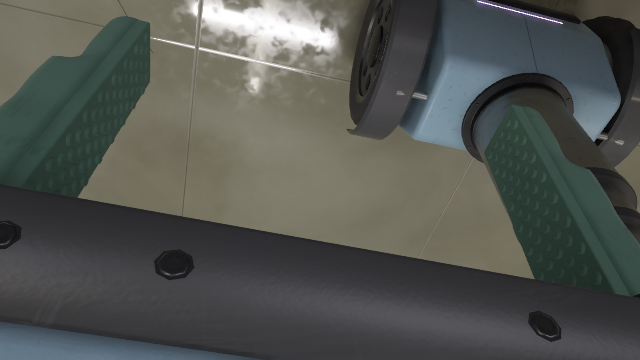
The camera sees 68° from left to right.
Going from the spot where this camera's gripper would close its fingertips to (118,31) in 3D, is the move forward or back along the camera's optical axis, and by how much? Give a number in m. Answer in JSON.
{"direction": "back", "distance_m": 0.023}

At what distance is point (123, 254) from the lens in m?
0.059

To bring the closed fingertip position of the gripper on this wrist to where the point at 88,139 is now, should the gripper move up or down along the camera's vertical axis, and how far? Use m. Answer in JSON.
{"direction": "down", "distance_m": 0.018}

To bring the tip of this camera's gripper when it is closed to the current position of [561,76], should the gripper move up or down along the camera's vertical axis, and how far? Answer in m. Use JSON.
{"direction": "up", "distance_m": 0.156}

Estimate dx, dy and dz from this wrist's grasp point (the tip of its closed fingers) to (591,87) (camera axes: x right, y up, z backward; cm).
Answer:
(48.0, 13.7, -70.3)

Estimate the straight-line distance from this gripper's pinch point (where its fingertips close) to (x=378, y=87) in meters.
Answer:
0.716

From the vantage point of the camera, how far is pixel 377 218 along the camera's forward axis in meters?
1.537

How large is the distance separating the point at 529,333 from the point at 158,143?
137.7 cm

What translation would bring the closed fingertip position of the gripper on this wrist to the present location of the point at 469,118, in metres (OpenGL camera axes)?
(0.266, 0.083, -0.713)

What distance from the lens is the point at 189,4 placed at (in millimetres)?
1105

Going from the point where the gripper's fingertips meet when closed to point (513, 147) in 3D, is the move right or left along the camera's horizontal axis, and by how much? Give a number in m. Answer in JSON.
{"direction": "right", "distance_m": 0.055}

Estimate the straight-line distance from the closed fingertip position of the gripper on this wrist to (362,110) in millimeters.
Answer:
807

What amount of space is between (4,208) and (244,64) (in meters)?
1.186

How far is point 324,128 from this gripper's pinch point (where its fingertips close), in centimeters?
117.6

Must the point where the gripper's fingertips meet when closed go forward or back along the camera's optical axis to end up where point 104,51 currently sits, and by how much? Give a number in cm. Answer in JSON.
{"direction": "back", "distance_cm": 3.2}

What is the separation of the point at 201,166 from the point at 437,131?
0.763 m

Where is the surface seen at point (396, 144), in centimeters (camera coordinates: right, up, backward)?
(21.7, 10.1, -135.6)

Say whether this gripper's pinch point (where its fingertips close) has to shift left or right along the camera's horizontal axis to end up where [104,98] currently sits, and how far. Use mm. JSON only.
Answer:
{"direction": "left", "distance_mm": 53}

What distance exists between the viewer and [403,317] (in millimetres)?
62

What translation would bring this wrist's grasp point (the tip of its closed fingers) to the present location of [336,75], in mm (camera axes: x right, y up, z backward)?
(38, 239, -1070)
